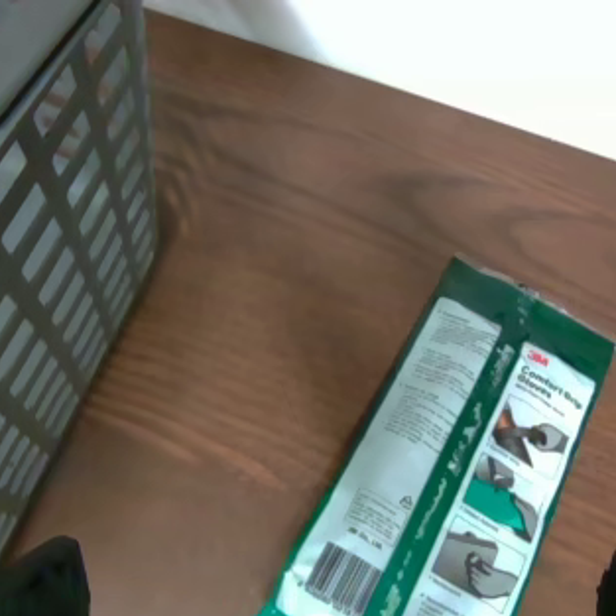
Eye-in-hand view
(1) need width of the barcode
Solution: I'd put it at 3.5 cm.
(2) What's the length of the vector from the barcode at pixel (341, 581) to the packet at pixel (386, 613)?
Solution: Roughly 3.1 cm in a straight line.
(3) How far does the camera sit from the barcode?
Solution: Its depth is about 36.6 cm.
